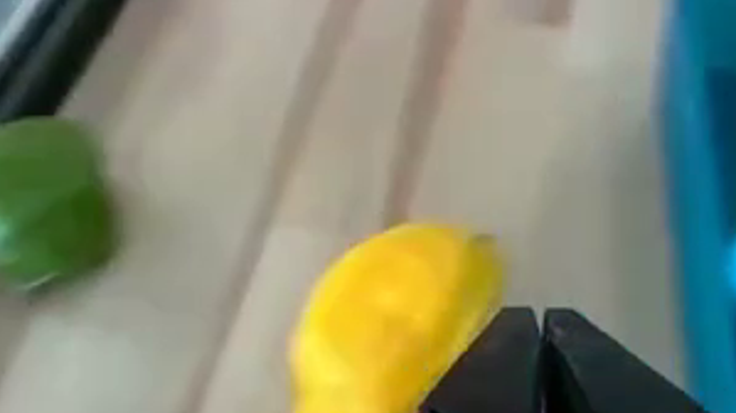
How far away does the point at (48, 256) sit from the point where this was shot in cm?
25.6 centimeters
Looking at this photo, is the yellow toy lemon at (390, 325) or the point at (525, 291) farther from where the picture was taken?
the point at (525, 291)
Could you estimate how far the point at (594, 281) is from the camera in cm?
25.2 centimeters
Estimate the true distance between the point at (304, 20) and the yellow toy lemon at (390, 325). Measure in cm.
16.7 centimeters
Are the camera and the point at (496, 374) separated by more than 4 centimeters?
yes
Roughly how far is the point at (525, 291) from the point at (638, 74) in the actual scene in cm?
10.5 centimeters
Depth to the point at (313, 156), please. Measure in cm.
29.3 centimeters
